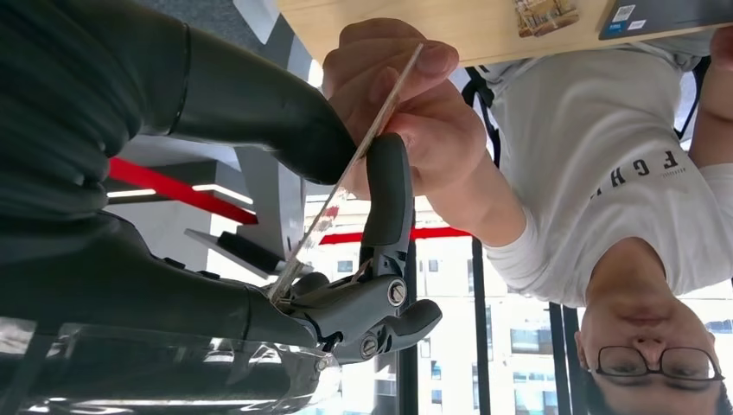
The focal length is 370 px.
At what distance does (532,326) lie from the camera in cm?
328.1

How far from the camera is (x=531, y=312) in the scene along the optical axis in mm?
3309

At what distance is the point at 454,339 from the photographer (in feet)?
11.181

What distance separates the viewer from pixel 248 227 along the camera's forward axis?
1.241m

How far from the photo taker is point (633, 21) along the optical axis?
0.444m

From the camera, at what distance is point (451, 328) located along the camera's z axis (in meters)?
3.438

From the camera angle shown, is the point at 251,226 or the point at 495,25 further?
the point at 251,226

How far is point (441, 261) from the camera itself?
142.14 inches

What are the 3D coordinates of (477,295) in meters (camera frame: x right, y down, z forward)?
(1.040, 0.770, 3.445)

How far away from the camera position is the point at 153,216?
3385 millimetres

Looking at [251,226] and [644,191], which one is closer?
[644,191]

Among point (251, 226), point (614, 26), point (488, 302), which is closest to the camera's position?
point (614, 26)

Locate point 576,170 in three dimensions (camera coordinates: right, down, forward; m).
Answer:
(0.342, -0.067, 0.599)

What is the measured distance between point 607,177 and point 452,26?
33.7 centimetres

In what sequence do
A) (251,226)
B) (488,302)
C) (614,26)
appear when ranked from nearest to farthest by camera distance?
1. (614,26)
2. (251,226)
3. (488,302)

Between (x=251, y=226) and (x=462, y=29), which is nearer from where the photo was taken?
(x=462, y=29)

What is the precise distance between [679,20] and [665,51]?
0.704 ft

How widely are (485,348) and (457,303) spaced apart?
453mm

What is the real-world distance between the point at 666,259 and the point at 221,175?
11.225ft

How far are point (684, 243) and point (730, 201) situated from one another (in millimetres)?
86

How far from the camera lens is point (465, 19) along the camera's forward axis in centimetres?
46.2

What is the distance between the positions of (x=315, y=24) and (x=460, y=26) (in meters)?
0.184

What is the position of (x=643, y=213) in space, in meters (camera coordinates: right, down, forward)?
(0.411, 0.003, 0.544)
